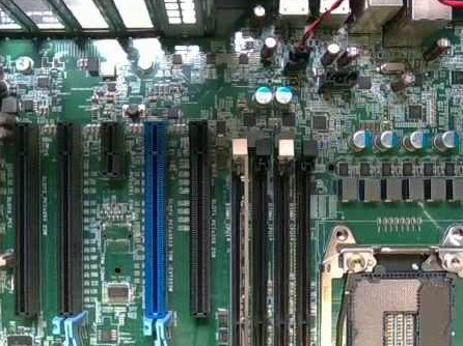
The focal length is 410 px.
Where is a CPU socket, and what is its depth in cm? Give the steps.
Position in the image: (399, 333)
Endpoints: (347, 334), (451, 334)
Size in pixels = 451 − 347 = 104 px
True size ≈ 5.0 cm
Distance from the camera = focal length × true size / size in pixels = 410 × 5.0 / 104 = 19.7 cm
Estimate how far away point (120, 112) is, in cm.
19.6
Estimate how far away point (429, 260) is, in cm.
19.3
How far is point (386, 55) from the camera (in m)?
0.195
